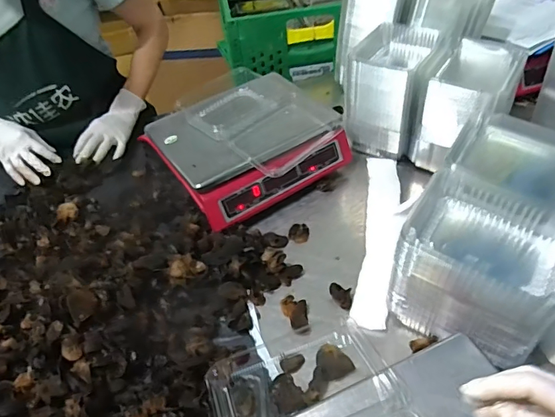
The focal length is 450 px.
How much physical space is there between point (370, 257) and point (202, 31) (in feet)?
4.833

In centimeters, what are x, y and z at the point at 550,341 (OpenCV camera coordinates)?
(34.5, 16.8, 57.4)

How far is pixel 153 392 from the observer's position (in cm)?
54.0

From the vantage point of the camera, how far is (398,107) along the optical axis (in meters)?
0.805

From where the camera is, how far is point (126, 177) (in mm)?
918

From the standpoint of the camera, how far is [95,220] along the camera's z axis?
803mm

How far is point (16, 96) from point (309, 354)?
29.08 inches

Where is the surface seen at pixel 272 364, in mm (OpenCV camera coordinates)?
(-6, 203, 593)

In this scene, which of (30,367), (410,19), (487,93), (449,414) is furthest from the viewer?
(410,19)

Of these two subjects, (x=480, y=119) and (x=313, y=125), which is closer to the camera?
(x=480, y=119)

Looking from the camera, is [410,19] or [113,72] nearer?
[410,19]

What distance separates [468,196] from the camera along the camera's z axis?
22.11 inches

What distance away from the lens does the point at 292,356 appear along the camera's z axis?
601 mm

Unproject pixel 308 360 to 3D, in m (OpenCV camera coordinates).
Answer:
(0.041, 0.199, 0.599)

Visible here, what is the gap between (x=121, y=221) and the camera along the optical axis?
2.628ft

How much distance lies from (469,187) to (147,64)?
75.2cm

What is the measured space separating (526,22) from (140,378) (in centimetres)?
106.4

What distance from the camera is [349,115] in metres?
0.878

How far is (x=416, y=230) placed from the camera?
50.9cm

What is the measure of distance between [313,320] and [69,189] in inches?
21.11

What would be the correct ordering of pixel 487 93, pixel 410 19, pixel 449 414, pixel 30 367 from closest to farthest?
pixel 449 414 → pixel 30 367 → pixel 487 93 → pixel 410 19

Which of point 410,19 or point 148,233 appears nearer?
point 148,233

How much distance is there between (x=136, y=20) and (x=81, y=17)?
0.453 ft
